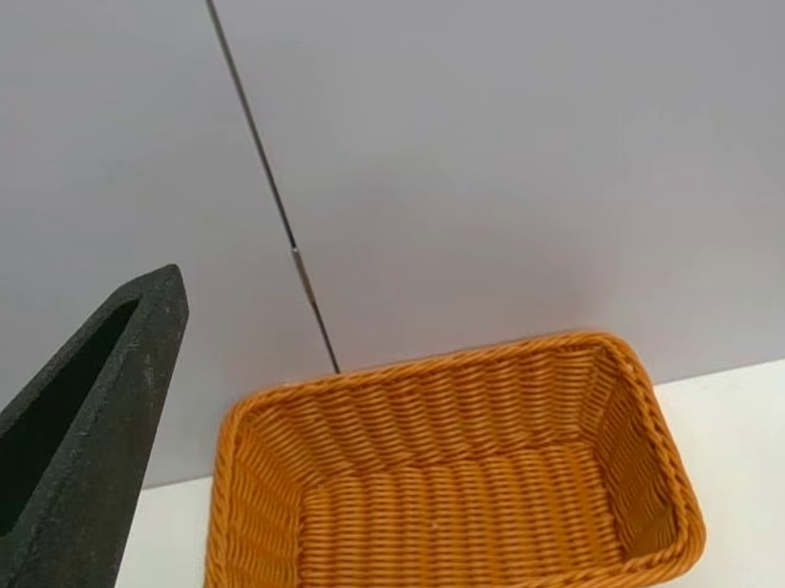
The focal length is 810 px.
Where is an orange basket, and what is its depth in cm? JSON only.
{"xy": [455, 486], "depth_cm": 60.9}
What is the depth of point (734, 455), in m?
0.60
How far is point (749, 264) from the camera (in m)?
0.57
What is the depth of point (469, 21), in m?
0.42
